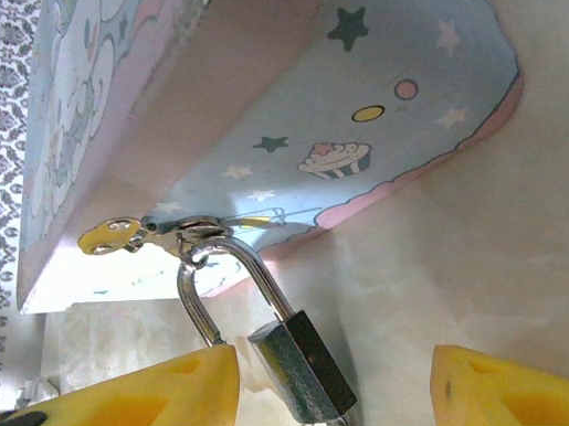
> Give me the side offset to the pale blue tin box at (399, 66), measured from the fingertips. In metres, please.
Estimate: 0.011 m right.
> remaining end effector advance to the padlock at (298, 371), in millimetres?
Looks like 17 mm.
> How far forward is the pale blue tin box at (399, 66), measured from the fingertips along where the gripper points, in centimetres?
0.8 cm more.
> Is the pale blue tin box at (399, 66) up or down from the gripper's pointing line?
Move the gripper up.
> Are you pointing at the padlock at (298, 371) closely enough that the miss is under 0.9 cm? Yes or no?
No.
